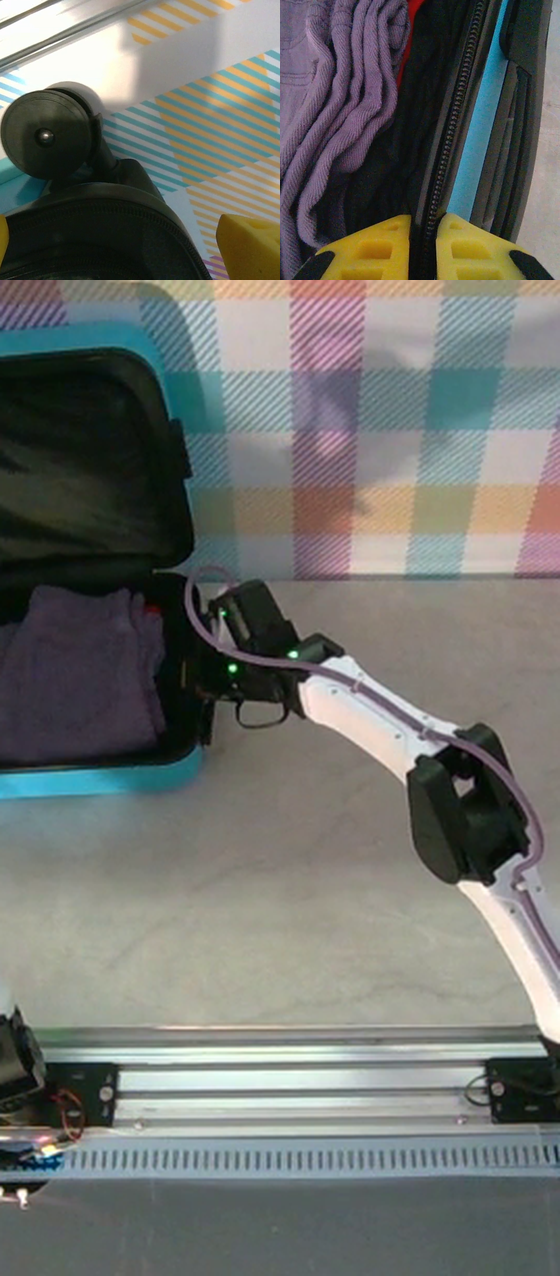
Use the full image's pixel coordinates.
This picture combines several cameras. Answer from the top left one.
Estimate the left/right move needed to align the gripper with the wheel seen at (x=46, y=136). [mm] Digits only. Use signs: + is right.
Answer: -41
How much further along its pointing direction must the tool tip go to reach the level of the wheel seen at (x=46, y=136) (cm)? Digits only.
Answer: 6.4
